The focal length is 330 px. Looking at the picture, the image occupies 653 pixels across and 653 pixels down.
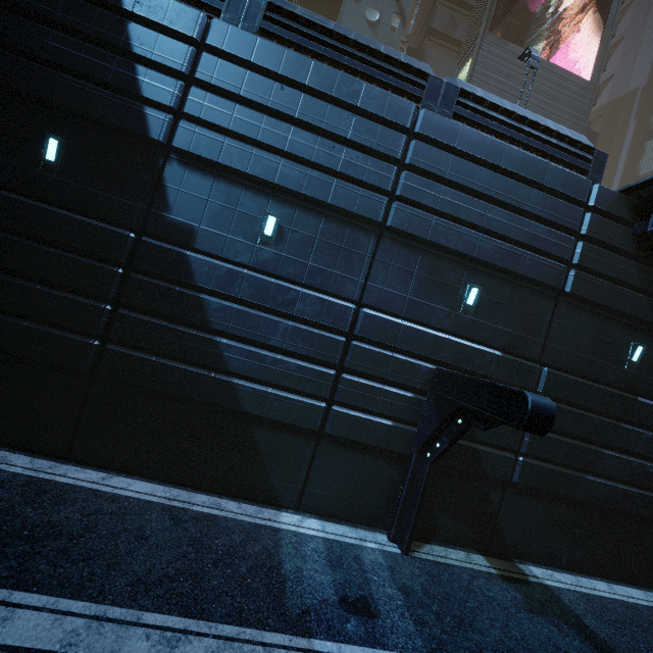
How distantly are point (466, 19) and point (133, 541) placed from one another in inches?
1440

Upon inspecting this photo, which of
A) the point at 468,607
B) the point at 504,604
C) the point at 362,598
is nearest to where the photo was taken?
the point at 362,598

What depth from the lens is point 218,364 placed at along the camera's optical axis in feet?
27.8

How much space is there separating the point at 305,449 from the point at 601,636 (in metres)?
8.16

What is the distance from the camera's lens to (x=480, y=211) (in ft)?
31.3

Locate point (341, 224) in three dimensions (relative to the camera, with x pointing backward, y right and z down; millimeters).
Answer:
(-9148, 415, -2845)

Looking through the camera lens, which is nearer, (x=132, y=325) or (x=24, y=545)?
(x=24, y=545)

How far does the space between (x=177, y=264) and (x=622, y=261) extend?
43.7 ft

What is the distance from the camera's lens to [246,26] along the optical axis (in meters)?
8.94

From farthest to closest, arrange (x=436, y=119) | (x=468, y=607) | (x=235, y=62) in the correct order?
1. (x=436, y=119)
2. (x=235, y=62)
3. (x=468, y=607)

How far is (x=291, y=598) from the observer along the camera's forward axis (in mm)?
6066

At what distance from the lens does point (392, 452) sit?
9414mm

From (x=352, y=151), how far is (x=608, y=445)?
1192 cm

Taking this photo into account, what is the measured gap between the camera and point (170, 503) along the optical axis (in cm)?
774

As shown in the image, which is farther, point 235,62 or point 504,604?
point 235,62

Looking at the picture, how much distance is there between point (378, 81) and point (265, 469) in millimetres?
11597

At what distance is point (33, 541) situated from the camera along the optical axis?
562 centimetres

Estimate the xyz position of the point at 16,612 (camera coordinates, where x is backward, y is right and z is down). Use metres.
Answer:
(-4.45, -4.22, 3.90)

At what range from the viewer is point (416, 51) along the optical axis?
947 inches

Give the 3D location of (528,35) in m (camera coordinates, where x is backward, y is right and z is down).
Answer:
(-38.69, 23.88, -34.52)

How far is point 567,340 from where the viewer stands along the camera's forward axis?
1026 cm

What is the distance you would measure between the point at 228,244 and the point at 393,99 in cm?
614

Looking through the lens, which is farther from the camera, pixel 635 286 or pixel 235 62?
pixel 635 286
